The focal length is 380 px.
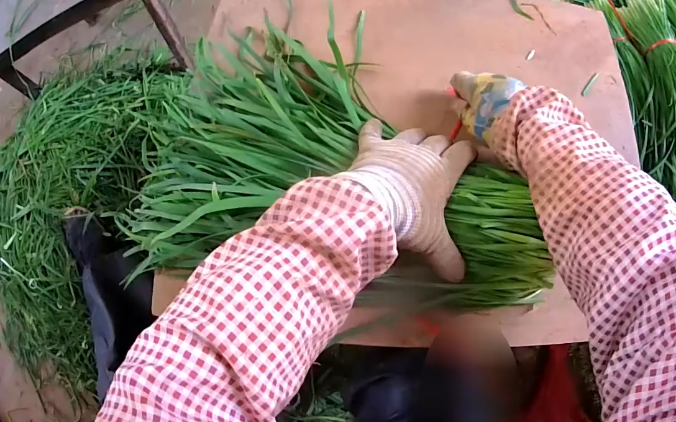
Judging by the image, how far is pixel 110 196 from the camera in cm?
72.4

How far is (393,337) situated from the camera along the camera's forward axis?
15.02 inches

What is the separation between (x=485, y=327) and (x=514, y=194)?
0.148 m

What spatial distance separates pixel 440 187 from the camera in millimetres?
306

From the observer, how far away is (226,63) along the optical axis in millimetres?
454

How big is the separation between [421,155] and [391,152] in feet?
0.083

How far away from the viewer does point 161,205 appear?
1.191ft

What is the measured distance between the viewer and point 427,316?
1.209 ft

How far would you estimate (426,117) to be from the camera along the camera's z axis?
1.364ft

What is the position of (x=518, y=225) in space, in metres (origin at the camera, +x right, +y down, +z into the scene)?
(0.152, 0.013, 0.297)

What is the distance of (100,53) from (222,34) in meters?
0.859

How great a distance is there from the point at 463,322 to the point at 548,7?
1.501 ft

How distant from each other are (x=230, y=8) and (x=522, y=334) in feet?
1.868

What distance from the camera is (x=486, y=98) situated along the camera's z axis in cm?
34.1

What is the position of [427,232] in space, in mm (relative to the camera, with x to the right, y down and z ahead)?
(70, 17, 294)

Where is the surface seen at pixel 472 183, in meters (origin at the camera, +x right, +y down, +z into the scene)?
(0.119, -0.024, 0.323)

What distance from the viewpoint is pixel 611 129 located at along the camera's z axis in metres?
0.390
